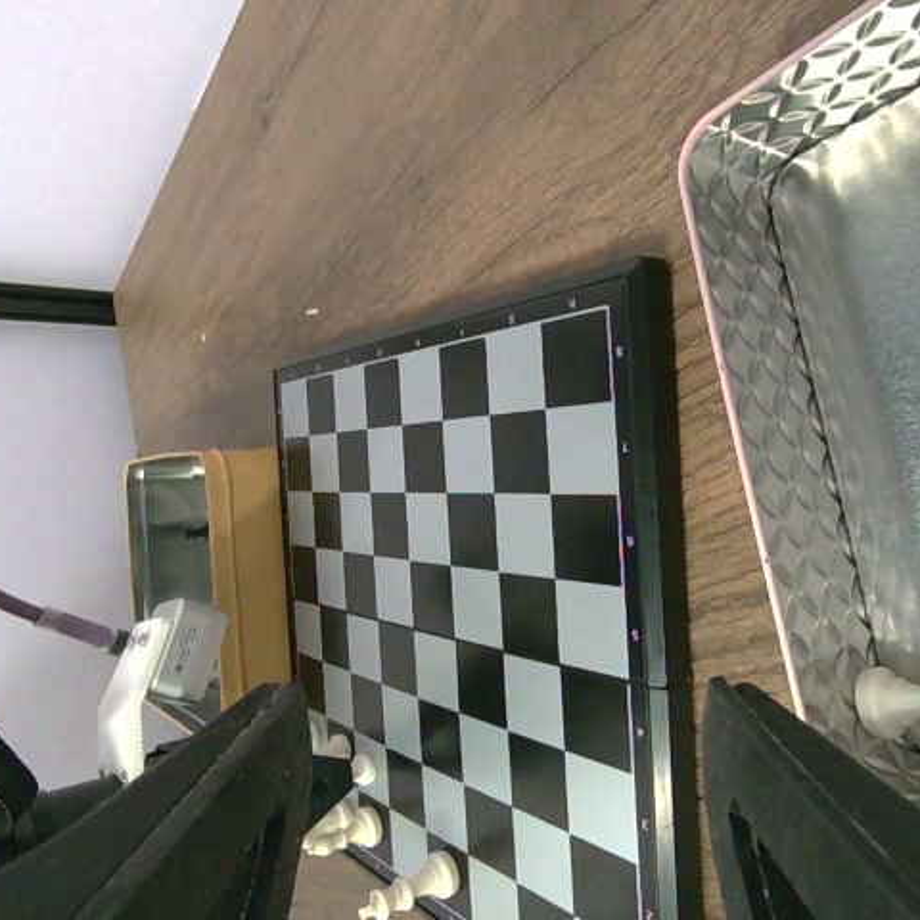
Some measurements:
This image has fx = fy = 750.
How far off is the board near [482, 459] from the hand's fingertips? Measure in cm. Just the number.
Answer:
21.4
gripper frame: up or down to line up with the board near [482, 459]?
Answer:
down
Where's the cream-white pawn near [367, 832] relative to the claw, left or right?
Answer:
left
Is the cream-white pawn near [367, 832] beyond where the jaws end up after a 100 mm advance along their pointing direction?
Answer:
Yes
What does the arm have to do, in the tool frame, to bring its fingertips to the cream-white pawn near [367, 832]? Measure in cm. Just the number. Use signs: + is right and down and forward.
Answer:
(-6.8, 26.1, 19.0)
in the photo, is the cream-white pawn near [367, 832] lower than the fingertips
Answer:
Yes
